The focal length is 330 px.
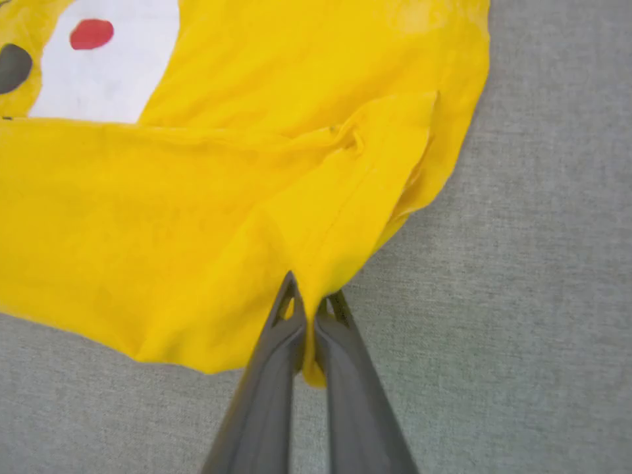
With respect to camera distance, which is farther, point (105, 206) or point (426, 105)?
point (105, 206)

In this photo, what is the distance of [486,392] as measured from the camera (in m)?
0.123

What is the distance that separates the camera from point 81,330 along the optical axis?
0.467 ft

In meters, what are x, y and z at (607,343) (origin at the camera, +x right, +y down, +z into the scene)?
(0.108, 0.040, 0.118)

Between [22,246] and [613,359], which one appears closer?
[613,359]

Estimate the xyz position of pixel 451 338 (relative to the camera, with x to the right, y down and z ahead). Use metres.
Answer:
(0.052, 0.039, 0.126)

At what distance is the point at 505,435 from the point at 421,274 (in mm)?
67

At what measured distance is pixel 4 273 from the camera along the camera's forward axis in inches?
5.88

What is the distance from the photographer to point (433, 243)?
131 millimetres

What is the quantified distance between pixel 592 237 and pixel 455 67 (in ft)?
0.277

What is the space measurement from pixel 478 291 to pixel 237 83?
0.133 m

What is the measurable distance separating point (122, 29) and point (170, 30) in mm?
29

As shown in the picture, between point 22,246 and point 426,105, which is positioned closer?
point 426,105

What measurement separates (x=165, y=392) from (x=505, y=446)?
0.459 feet

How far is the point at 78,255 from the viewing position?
14.5cm

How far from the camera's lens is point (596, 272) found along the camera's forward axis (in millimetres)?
121

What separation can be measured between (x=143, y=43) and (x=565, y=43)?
196 mm

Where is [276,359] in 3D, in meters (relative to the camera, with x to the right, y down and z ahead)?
(-0.008, 0.026, 0.069)

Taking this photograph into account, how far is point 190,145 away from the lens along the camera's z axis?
139 millimetres

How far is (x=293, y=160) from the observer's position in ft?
0.434

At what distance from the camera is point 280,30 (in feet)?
0.474
